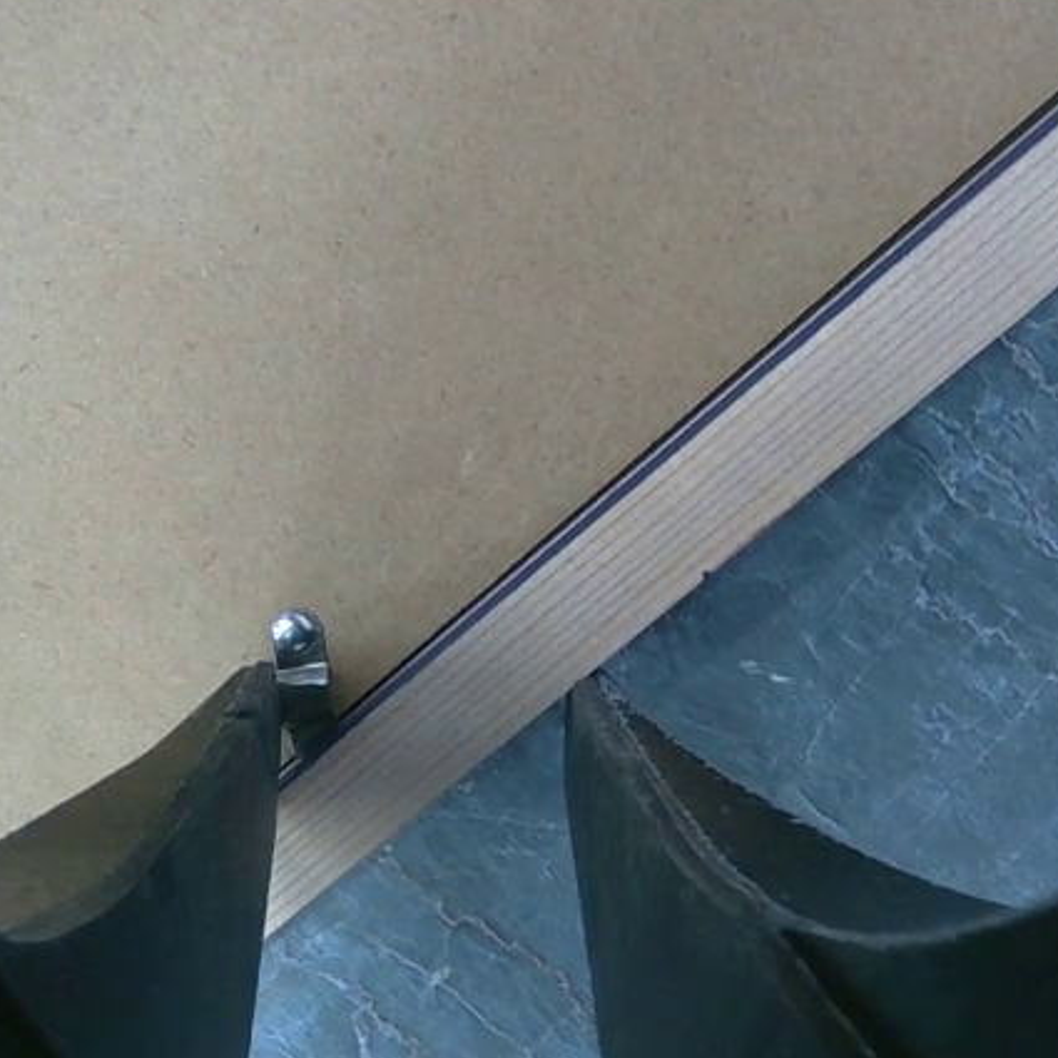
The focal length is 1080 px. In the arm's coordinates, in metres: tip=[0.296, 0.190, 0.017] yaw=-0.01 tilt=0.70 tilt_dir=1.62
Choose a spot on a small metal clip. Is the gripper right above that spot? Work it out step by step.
Small metal clip: pixel (299, 643)
Going straight down, the gripper lands at: (424, 687)
Gap right in the image: about -0.018 m
Gap up in the image: about 0.006 m
Image right, in the arm's axes = (cos(yaw), sin(yaw)) = (cos(-0.01), sin(-0.01)) = (1.000, -0.010)
Image up, in the arm's axes = (-sin(yaw), cos(yaw)) = (0.010, 1.000)
Move = gap right * image right + gap up * image up = -0.018 * (1.000, -0.010) + 0.006 * (0.010, 1.000) = (-0.018, 0.006) m
Goal = tip + move = (0.296, 0.190) + (-0.018, 0.006) = (0.278, 0.196) m
Distance to move = sqrt((-0.018)^2 + 0.006^2) = 0.019 m
Lined up (within 0.02 m)? 0.019 < 0.02, so yes
